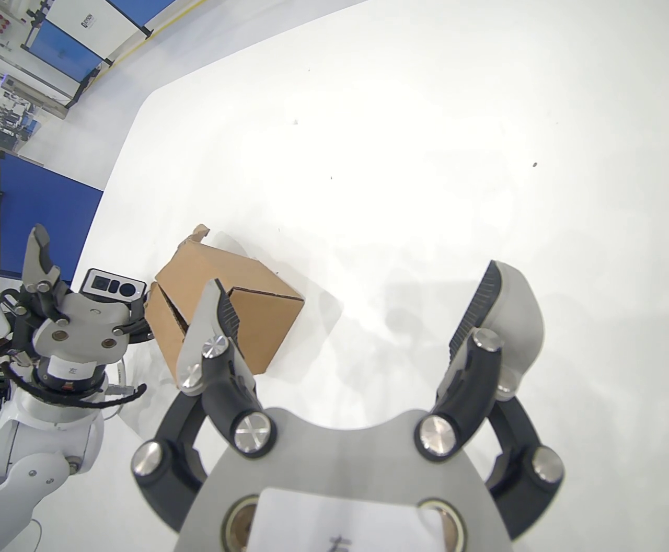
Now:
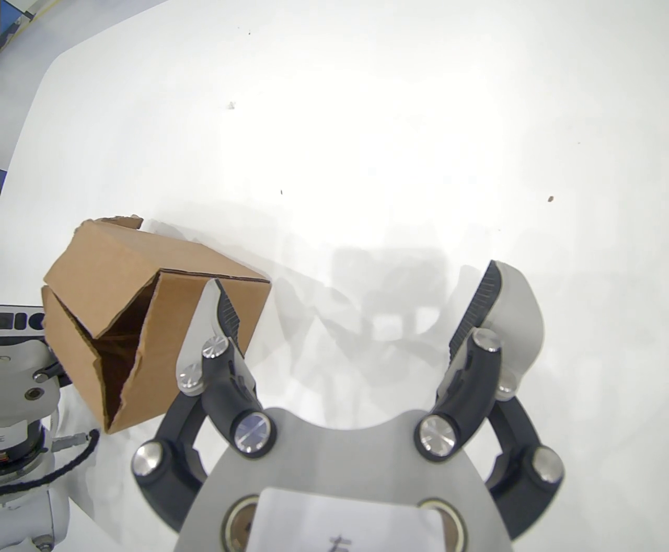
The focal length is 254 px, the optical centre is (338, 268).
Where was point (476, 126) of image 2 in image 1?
[479, 119]
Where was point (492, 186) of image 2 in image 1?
[490, 160]
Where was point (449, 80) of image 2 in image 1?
[458, 89]
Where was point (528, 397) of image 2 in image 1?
hidden
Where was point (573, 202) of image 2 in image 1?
[554, 165]
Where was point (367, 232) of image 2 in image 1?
[395, 200]
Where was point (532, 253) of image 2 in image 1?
[522, 204]
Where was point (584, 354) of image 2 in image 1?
[567, 274]
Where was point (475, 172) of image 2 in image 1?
[478, 151]
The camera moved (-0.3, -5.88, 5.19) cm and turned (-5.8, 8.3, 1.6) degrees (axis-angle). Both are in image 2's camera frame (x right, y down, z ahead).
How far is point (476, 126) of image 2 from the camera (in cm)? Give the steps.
In image 1: (479, 119)
Lens distortion: small
Corrected for the turn = (479, 119) rotated by (5.8, -8.3, -1.6) degrees = (437, 90)
Shift in x = 437 - 476 = -39 px
Pixels from centre = 437 - 338 = 99 px
Depth = (focal length · move right - pixels from centre · move ahead) / shift = (254 · (-0.3) - 99 · 5.19) / (-39) = (-76.2 - 513.81) / (-39) = -590.01 / (-39) = 15.1 cm
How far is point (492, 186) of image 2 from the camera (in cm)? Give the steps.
In image 1: (490, 160)
Lens distortion: small
Corrected for the turn = (490, 160) rotated by (5.8, -8.3, -1.6) degrees = (446, 134)
Shift in y = 134 - 186 = -52 px
Pixels from centre = 134 - 268 = -134 px
Depth = (focal length · move down - pixels from centre · move ahead) / shift = (254 · (-5.88) - (-134) · 5.19) / (-52) = (-1493.52 - (-695.46)) / (-52) = -798.06 / (-52) = 15.3 cm
